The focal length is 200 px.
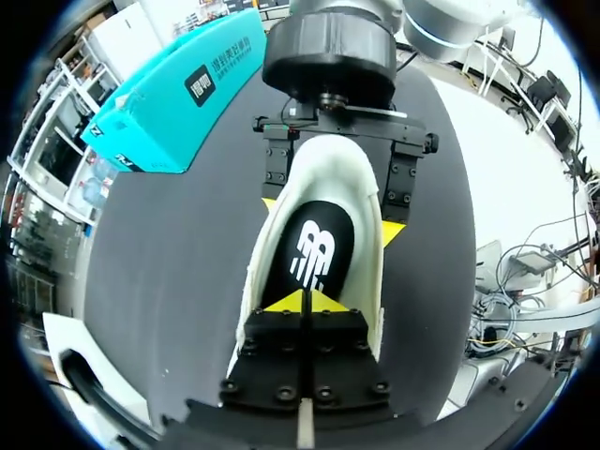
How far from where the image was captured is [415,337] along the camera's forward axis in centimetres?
15.0

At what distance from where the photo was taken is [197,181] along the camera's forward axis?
0.818ft

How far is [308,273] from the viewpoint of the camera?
0.429 ft

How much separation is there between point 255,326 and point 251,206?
0.544ft

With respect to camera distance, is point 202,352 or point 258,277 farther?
point 202,352

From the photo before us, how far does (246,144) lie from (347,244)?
0.212 metres

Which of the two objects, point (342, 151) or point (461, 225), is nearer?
point (342, 151)

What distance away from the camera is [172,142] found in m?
0.216

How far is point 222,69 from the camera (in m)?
0.256

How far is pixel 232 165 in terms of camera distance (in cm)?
25.0

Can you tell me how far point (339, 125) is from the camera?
12.6cm

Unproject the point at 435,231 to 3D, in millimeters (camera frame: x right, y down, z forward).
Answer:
(143, 14, 186)

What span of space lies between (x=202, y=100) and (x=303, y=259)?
29.7 centimetres

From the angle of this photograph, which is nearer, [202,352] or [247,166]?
[202,352]

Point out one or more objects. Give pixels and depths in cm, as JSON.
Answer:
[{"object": "black insole", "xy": [317, 254], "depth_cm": 13.2}]

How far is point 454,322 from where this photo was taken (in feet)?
0.480

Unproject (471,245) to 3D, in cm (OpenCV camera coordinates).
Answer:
(19.6, 3.2, 17.3)

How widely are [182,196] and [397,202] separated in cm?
27.0
